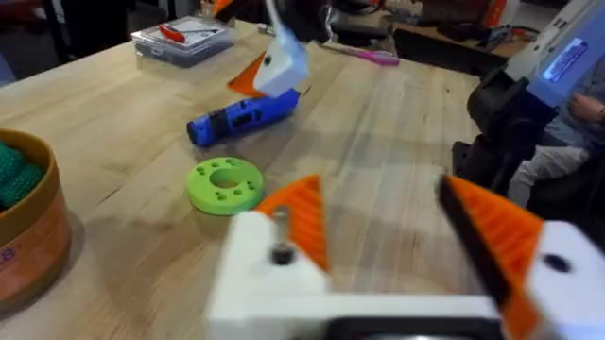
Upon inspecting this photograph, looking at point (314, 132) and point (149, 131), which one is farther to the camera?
point (314, 132)

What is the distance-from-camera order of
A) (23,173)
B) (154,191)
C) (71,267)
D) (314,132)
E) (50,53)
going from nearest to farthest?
(23,173), (71,267), (154,191), (314,132), (50,53)

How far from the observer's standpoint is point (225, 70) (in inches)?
27.41

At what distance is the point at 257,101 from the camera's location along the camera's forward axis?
0.513m

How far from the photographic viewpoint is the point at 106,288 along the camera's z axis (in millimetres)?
298

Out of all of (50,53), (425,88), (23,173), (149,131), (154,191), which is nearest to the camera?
(23,173)

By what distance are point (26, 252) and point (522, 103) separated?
0.475 meters

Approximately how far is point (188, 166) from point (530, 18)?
217.1 centimetres

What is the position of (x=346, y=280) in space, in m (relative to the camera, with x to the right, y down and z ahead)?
(0.046, 0.105, 0.336)

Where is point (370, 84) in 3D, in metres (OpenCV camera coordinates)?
(0.151, -0.191, 0.739)

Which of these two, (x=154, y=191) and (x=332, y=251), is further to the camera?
(x=154, y=191)

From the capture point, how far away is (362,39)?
1.378m

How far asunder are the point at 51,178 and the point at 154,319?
13.6 centimetres

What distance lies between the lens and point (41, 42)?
275.0 centimetres

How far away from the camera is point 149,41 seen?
67.5cm

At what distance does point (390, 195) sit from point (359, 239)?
0.096 meters

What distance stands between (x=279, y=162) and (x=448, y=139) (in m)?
0.311

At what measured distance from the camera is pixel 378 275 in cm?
34.6

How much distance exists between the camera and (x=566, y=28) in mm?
336

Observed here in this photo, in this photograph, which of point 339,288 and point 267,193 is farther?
point 267,193

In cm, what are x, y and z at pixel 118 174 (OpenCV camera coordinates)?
(-21.8, 0.1, 41.4)

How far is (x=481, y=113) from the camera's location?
0.409m

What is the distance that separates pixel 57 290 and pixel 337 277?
0.808 ft
